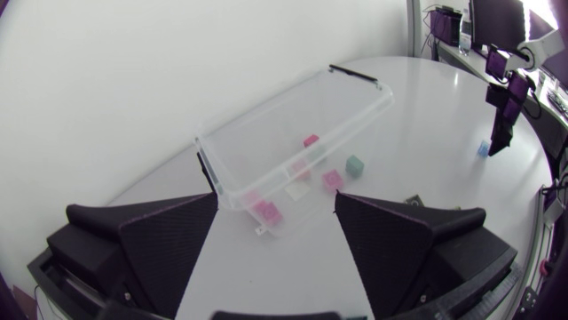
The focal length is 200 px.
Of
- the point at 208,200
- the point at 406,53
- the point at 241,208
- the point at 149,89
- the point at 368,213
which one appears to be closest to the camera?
the point at 368,213

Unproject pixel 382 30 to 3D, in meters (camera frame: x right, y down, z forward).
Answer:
(0.590, -0.634, 0.873)

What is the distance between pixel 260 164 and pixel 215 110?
284 millimetres

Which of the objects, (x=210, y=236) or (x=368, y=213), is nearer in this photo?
(x=368, y=213)

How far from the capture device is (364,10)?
0.74 m

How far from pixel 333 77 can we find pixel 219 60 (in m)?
0.35

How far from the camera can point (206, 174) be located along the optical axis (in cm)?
24.1

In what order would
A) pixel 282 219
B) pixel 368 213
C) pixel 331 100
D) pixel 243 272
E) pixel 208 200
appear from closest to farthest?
pixel 368 213 → pixel 208 200 → pixel 243 272 → pixel 282 219 → pixel 331 100

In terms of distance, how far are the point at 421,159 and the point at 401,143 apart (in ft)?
0.21

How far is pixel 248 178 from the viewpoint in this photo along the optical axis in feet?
1.34

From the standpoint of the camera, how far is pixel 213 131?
62.8 centimetres

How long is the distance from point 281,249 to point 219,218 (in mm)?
146

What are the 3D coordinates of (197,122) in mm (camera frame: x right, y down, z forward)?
(-241, -70, 585)

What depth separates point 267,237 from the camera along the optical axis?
0.33 m

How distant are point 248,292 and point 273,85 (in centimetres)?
61.3

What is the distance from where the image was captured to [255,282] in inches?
10.61

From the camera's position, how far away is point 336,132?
22.0 cm

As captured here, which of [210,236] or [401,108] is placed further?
[401,108]

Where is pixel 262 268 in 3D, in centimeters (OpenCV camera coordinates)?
(-2.2, 20.3, 28.5)

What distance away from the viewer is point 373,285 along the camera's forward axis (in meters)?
0.06

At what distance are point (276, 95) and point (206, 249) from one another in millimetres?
547

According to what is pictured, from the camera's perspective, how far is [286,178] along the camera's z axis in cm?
20.3

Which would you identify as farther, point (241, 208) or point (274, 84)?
point (274, 84)
